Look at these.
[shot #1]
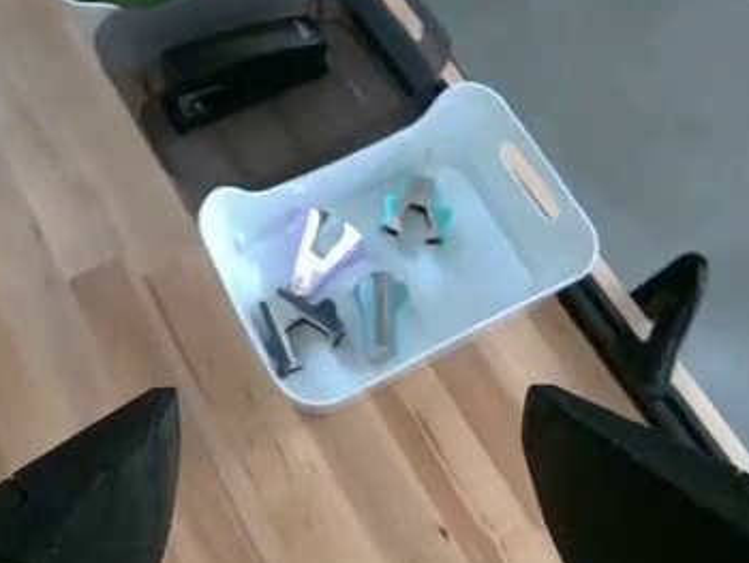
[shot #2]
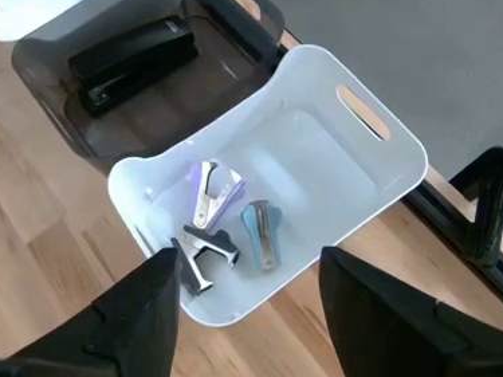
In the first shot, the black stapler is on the left.
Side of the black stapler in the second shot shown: left.
